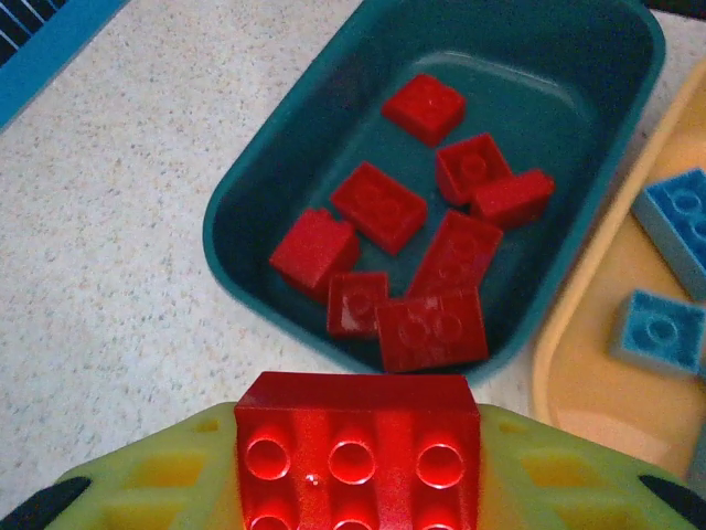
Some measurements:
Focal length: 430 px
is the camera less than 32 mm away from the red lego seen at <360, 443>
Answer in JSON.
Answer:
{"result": false}
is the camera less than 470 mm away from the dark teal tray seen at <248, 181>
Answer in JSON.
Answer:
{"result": true}
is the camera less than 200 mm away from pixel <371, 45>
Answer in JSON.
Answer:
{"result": false}
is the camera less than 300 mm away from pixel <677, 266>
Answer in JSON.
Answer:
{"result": true}
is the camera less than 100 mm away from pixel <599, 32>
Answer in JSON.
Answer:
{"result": false}
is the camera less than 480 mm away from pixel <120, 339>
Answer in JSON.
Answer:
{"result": true}
